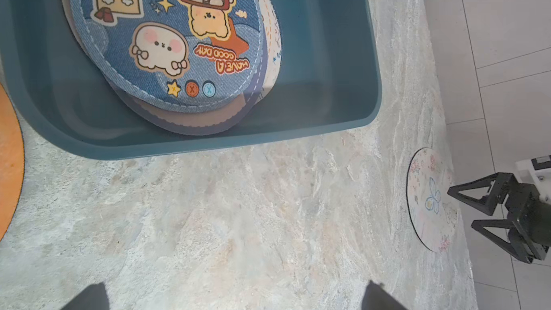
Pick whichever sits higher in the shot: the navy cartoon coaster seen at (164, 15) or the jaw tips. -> the navy cartoon coaster seen at (164, 15)
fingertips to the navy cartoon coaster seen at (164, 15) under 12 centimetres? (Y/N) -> N
